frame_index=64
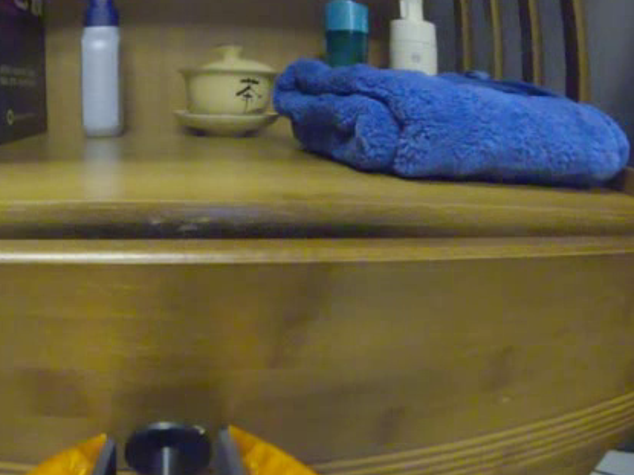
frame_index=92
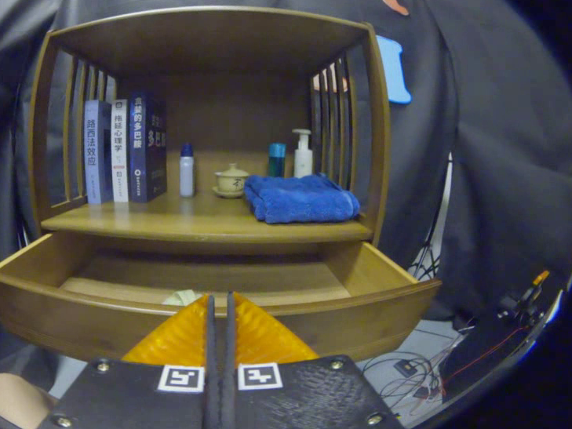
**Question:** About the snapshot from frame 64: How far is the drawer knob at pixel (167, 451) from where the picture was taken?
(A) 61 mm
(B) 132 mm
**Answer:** B

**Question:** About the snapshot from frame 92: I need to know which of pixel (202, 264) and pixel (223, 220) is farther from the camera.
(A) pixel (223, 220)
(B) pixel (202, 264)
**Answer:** B

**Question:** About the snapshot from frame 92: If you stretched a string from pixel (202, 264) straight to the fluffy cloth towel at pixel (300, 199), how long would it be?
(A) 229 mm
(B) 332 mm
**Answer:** A

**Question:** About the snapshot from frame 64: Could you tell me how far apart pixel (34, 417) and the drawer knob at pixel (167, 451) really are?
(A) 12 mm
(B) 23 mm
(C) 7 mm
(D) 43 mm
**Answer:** D

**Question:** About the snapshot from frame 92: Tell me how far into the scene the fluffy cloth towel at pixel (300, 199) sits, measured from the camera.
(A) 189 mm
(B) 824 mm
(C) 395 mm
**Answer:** C

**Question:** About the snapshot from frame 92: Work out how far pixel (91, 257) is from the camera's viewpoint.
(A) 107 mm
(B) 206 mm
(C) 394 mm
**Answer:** C

